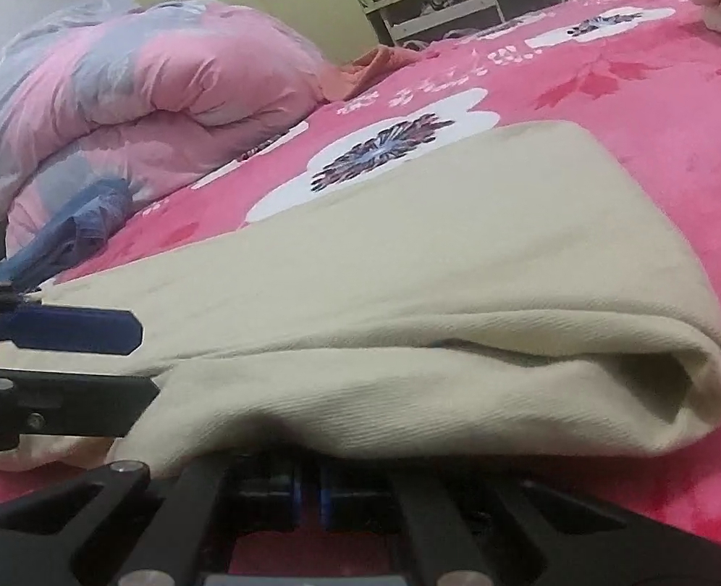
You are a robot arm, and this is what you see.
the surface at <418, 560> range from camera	6 cm
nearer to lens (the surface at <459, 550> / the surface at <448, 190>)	the surface at <459, 550>
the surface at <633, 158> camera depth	25 cm
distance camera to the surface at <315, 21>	210 cm
